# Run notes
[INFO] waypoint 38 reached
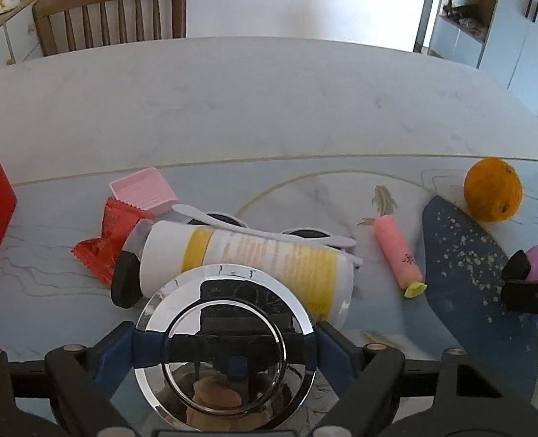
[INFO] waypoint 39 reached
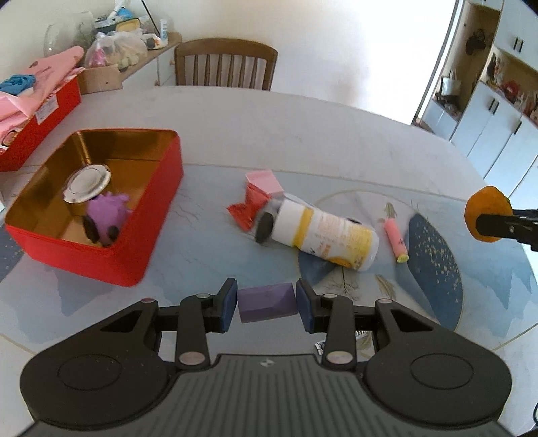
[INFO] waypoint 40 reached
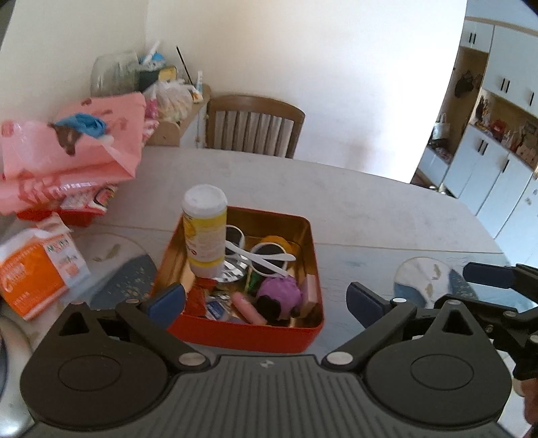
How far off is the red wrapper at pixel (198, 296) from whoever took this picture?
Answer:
0.267 m
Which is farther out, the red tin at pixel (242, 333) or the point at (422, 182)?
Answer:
The point at (422, 182)
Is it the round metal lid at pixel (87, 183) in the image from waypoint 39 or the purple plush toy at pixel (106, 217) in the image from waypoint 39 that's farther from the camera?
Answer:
The round metal lid
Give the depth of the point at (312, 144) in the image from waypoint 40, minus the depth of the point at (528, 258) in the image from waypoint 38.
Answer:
1.084 m
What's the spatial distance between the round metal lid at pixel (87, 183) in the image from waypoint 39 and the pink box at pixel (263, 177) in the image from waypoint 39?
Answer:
0.233 m
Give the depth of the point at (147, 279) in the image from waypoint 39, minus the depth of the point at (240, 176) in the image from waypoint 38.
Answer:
-0.060 m
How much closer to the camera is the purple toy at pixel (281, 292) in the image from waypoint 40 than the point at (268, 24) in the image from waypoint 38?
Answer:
0.812 m
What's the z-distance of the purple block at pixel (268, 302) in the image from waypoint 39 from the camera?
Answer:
0.140 m
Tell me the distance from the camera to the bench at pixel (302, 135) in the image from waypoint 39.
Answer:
0.426 m
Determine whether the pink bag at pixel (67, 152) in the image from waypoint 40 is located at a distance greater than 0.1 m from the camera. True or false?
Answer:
True
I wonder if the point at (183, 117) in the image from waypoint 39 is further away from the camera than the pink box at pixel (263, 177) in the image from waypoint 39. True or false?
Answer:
True
